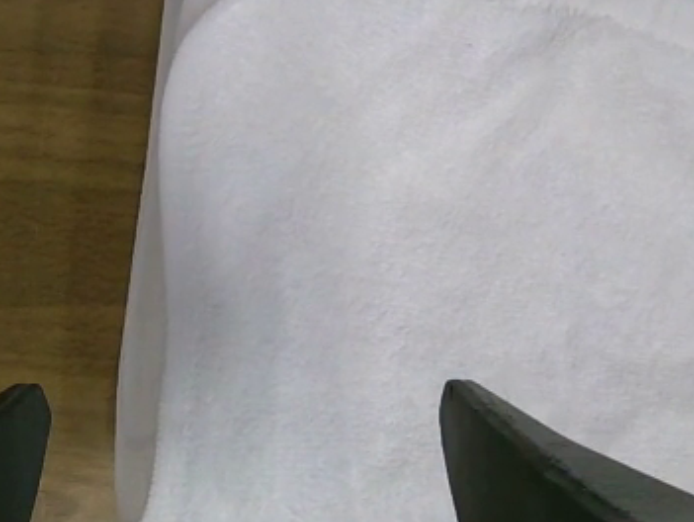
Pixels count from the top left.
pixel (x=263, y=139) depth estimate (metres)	0.19
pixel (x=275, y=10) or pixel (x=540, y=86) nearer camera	pixel (x=275, y=10)
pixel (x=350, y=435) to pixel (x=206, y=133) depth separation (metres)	0.03
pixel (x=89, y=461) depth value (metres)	0.20
